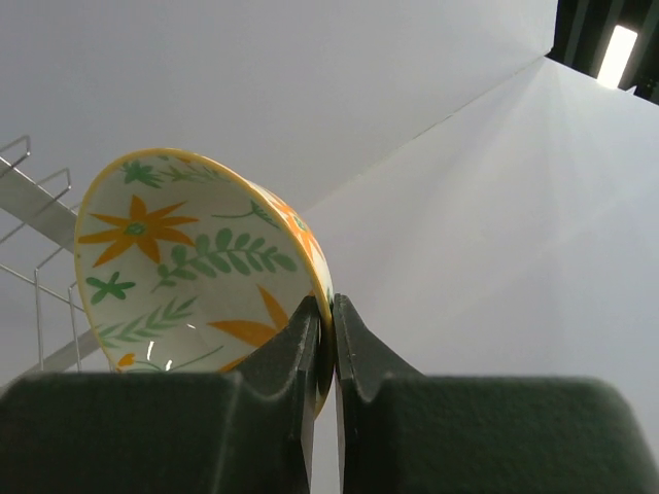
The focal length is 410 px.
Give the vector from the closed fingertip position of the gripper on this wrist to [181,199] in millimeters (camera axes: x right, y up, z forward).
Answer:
(-60, 41, 17)

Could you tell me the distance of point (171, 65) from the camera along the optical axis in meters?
0.365

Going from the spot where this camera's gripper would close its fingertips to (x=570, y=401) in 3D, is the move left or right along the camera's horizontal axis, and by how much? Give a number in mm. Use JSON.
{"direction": "right", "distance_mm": 21}

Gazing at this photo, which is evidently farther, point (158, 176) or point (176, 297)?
point (176, 297)

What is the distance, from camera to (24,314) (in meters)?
0.470

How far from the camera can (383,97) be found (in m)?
0.515

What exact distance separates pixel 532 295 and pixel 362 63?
0.321m

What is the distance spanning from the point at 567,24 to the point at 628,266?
1970 mm

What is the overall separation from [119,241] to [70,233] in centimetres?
15.8

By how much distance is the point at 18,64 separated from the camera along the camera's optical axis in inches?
12.09

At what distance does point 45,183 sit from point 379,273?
360mm

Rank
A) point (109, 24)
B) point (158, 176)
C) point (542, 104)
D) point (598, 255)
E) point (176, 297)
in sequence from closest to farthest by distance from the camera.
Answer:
point (158, 176)
point (176, 297)
point (109, 24)
point (598, 255)
point (542, 104)

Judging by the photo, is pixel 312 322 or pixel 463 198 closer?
pixel 312 322

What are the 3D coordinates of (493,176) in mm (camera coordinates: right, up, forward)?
(211, 97, 519)

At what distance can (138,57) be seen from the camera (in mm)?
347

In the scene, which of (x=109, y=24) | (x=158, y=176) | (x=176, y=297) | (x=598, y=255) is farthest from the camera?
(x=598, y=255)

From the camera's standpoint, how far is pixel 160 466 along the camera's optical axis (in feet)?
0.098

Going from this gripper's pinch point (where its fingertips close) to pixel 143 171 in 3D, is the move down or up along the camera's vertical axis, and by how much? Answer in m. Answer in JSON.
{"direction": "up", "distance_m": 0.049}

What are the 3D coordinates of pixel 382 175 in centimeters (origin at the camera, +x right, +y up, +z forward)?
(7.4, 10.8, 57.3)

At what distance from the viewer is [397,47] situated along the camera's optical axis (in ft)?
1.561

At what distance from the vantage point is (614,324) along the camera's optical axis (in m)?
0.388

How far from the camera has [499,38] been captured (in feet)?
1.790

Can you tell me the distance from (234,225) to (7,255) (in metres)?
0.376

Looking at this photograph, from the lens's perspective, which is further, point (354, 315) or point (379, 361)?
point (354, 315)

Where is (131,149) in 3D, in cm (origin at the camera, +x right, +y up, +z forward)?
(-19.7, 10.1, 39.7)

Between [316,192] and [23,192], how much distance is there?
1.178 ft

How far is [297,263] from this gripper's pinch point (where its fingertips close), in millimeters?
32
